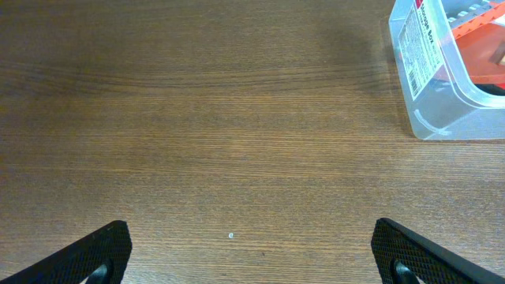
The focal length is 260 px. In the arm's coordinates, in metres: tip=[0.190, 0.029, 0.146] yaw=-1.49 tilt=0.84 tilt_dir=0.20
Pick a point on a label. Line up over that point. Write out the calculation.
Label: at (421, 54)
Spot straight below the gripper: (272, 239)
Gap right in the picture ≈ 0.136 m
Gap up in the picture ≈ 0.151 m
Picture right, in the arm's axes = (cos(yaw), sin(yaw)) = (cos(-1.49), sin(-1.49)) = (0.081, -0.997)
Picture up, in the arm's axes = (-sin(yaw), cos(yaw)) = (0.997, 0.081)
Move = gap right × picture right + gap up × picture up = 0.136 × (0.081, -0.997) + 0.151 × (0.997, 0.081) = (0.162, -0.123) m
Target = tip + move = (0.190, 0.029) + (0.162, -0.123) = (0.352, -0.094) m
Length of the move = √(0.162² + (-0.123)²) = 0.203 m
Lined up before the move (within 0.02 m)? 0.203 ≥ 0.02, so no
